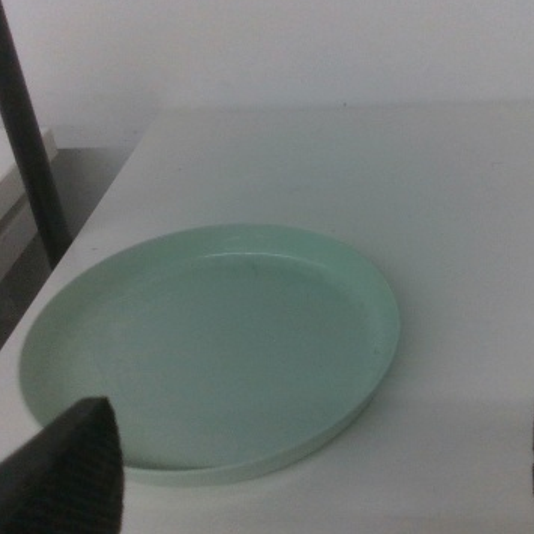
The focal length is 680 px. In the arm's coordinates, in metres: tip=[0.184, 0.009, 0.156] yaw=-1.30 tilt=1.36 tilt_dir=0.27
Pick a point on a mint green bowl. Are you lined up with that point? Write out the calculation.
Mint green bowl: pixel (212, 346)
Spot straight below the gripper: below the picture
Error right in the picture ~ -0.055 m
Error up in the picture ~ 0.191 m
Picture right, in the arm's axes = (cos(yaw), sin(yaw)) = (cos(-1.30), sin(-1.30)) = (0.267, -0.964)
Picture up, in the arm's axes = (-sin(yaw), cos(yaw)) = (0.964, 0.267)
Move = error right * picture right + error up * picture up = -0.055 * (0.267, -0.964) + 0.191 * (0.964, 0.267) = (0.169, 0.104) m
Goal = tip + move = (0.184, 0.009) + (0.169, 0.104) = (0.353, 0.113) m
Distance to move = sqrt(0.169**2 + 0.104**2) = 0.198 m
Lined up (within 0.02 m)? 0.198 >= 0.02, so no
